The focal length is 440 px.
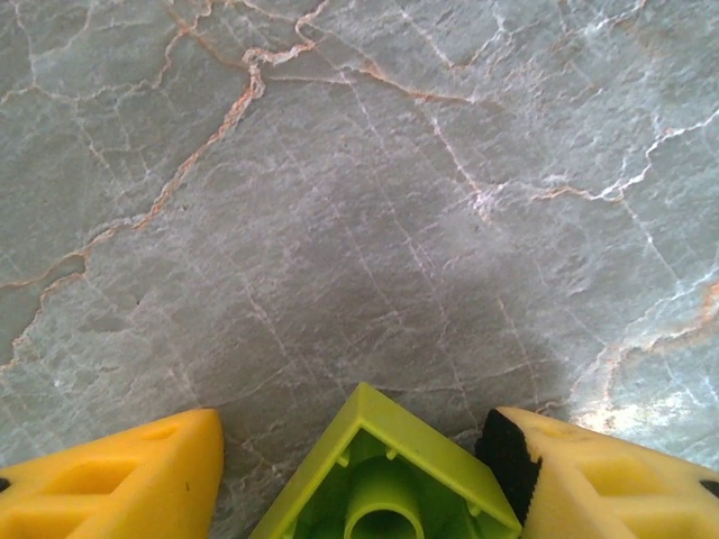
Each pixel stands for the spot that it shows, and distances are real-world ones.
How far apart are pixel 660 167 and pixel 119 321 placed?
0.12 meters

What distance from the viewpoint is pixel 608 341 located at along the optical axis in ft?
0.29

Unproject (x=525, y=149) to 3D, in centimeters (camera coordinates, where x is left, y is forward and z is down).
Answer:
(-3.4, 8.7, -2.4)

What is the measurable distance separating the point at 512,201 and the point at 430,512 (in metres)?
0.06

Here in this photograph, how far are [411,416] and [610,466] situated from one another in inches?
1.35

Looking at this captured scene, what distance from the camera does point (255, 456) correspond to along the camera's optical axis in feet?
0.31

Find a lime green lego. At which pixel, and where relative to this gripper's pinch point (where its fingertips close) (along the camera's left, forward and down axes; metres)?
[382, 477], offset (-0.004, -0.021, 0.000)

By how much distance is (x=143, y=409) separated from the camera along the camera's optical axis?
9.4 cm

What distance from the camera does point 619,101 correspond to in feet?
0.28

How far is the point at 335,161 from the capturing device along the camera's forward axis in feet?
0.29

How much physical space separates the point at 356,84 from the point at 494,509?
8.0cm

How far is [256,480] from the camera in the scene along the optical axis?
9.4 centimetres

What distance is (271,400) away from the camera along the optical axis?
9.3 cm

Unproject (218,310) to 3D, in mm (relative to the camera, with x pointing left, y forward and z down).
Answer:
(28, 92, 8)

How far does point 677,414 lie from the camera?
0.09m
